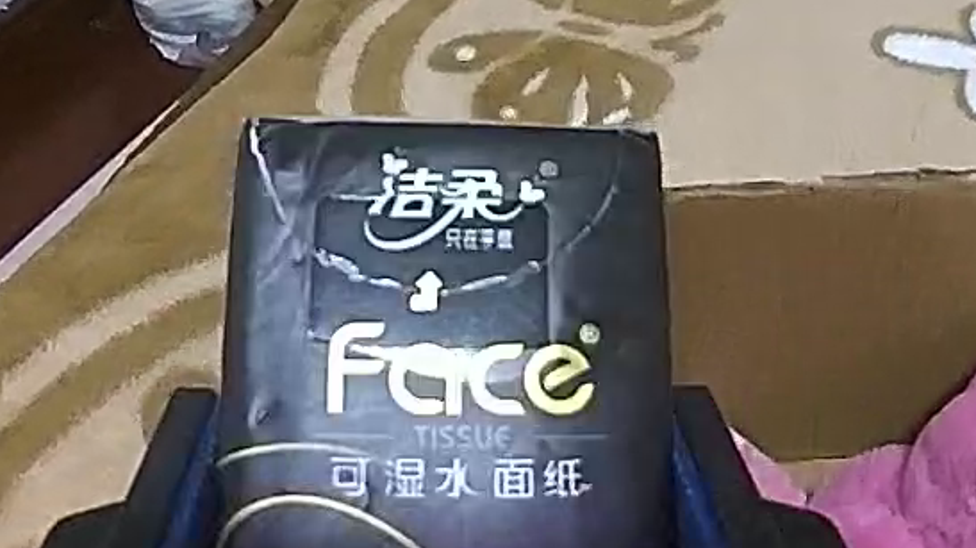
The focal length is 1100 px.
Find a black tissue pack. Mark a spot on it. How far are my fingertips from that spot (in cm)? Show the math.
Where the fingertips would meet: at (440, 421), depth ≈ 13.1 cm
Black tissue pack: at (450, 425), depth ≈ 10.4 cm
Ahead = object depth − fingertip depth = 10.4 − 13.1 = -2.7 cm
Right of the fingertips ≈ 0.1 cm
Down from the fingertips ≈ -0.7 cm
Distance = √(ahead² + right² + down²) = √((-2.7)² + 0.1² + (-0.7)²) = 2.8 cm
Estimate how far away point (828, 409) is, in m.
0.279
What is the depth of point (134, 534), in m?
0.090
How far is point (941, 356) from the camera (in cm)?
26.2
